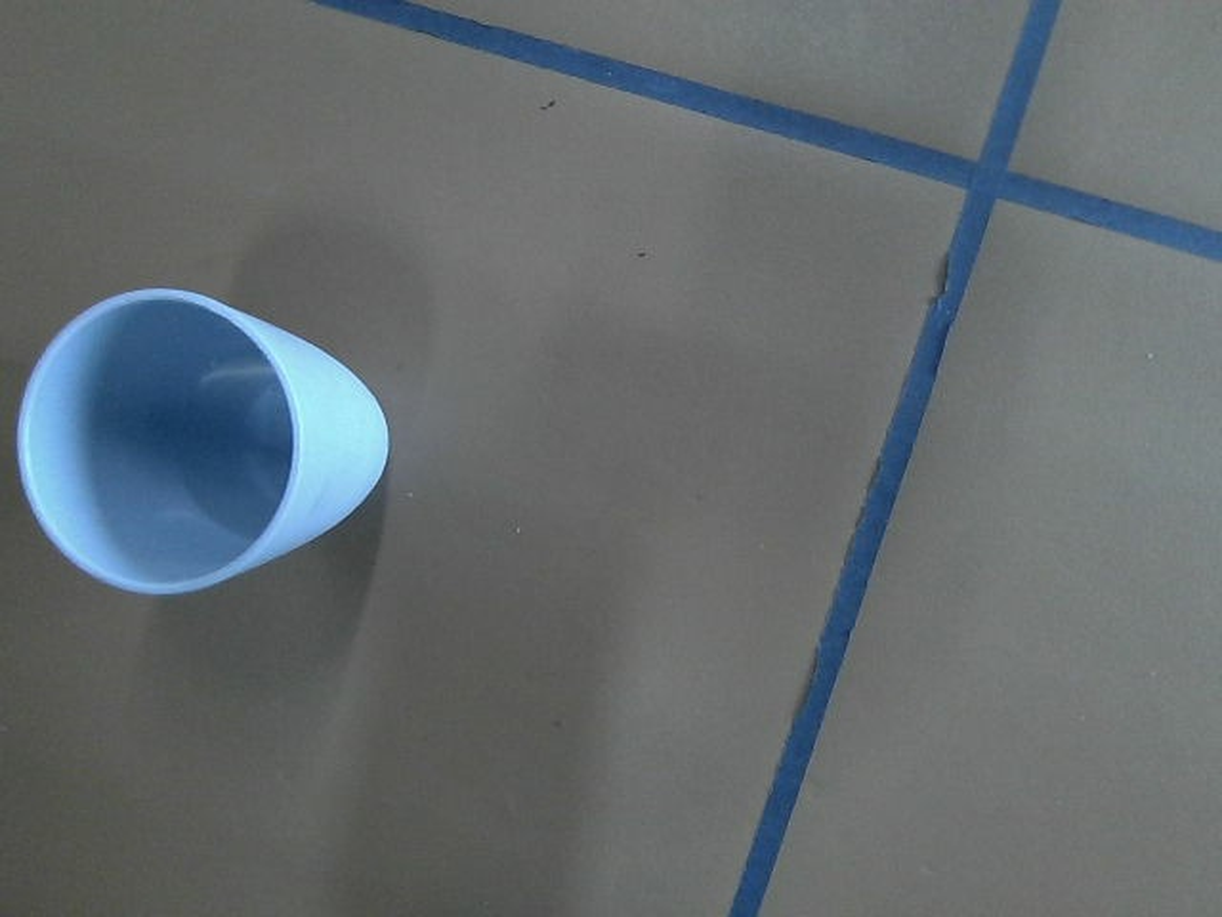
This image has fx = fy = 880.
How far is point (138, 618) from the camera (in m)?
0.34
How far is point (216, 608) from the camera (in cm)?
33.6
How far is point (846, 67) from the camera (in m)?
0.31
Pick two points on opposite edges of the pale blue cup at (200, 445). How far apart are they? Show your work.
Real size ~ 7.9 cm
Opposite edges: (125, 295), (259, 563)
Size in pixels = sqrt((259 - 125)**2 + (563 - 295)**2) = 300 px
